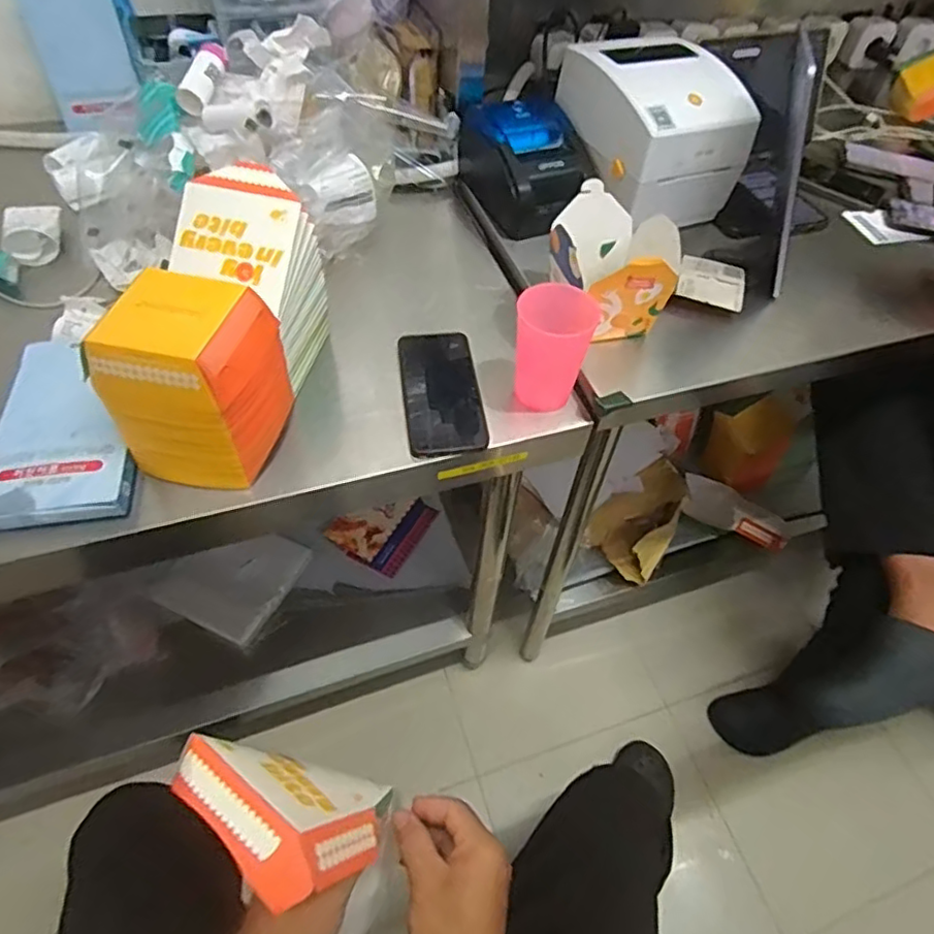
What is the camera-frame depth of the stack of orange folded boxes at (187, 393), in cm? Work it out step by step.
Opposite edges: (187, 275), (187, 487)
Real size parallel to the image plane ~ 18.6 cm
Size in the image = 487 - 275 = 212 px
Focal length ~ 630 px
Distance = focal length * real size / size in the image = 630 * 18.6 / 212 = 55.3 cm
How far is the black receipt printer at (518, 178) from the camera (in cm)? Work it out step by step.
Opposite edges: (522, 98), (522, 240)
Real size parallel to the image plane ~ 18.9 cm
Size in the image = 240 - 98 = 142 px
Distance = focal length * real size / size in the image = 630 * 18.9 / 142 = 83.9 cm
